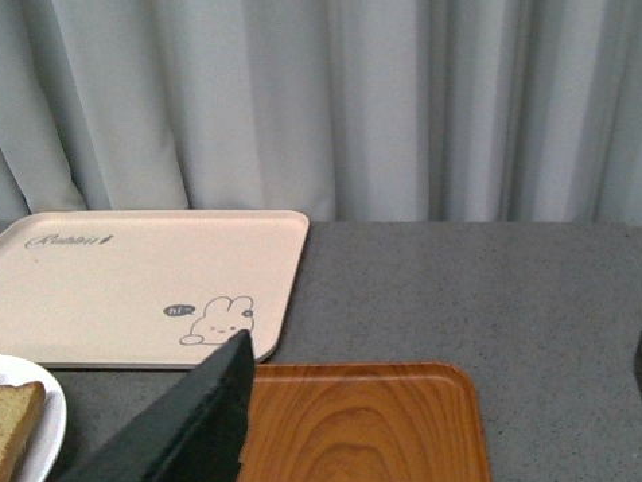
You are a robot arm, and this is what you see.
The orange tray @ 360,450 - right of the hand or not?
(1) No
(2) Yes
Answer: 1
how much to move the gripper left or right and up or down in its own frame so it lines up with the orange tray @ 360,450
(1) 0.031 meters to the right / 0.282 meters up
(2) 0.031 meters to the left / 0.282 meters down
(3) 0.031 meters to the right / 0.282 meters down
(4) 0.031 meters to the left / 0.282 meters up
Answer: 2
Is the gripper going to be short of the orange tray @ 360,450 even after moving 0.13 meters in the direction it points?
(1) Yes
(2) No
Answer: 1
